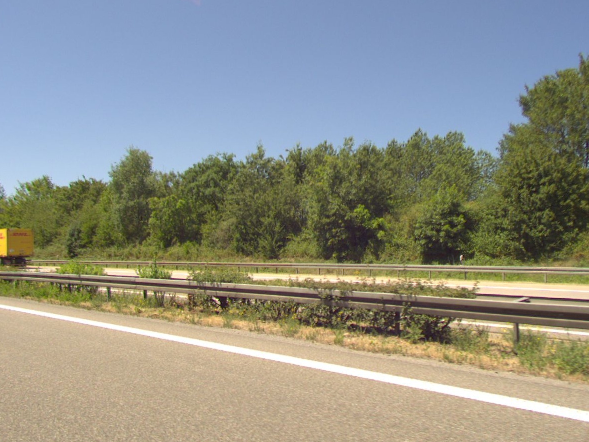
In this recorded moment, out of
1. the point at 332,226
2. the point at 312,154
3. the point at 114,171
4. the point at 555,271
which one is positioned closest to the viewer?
the point at 555,271

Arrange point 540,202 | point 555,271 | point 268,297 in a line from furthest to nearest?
1. point 540,202
2. point 555,271
3. point 268,297

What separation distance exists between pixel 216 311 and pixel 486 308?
684 cm

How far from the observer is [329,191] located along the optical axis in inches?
1462

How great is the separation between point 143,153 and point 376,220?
33.6 m

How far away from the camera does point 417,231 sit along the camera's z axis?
32973 millimetres

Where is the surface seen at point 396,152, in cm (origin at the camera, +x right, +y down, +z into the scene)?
(873, -568, 4297)

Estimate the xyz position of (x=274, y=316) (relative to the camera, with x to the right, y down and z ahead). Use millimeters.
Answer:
(-431, 1977, 10517)

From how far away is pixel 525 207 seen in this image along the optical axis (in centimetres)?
2851

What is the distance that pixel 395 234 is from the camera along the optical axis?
115 ft

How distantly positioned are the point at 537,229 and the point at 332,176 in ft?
47.4

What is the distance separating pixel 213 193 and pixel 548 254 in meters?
32.2

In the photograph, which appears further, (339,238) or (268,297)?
(339,238)

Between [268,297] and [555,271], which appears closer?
[268,297]

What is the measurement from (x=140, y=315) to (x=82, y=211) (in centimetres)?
6808

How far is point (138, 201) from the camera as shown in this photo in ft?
193

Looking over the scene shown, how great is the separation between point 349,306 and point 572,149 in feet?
86.5

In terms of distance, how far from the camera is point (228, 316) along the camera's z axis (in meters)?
11.3

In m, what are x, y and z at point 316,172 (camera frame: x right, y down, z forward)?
(2.00, -4.27, 45.25)

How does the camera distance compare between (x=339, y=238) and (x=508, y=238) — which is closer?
(x=508, y=238)

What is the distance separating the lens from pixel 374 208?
120 feet

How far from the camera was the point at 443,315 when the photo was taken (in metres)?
7.64

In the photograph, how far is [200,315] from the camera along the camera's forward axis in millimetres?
11651
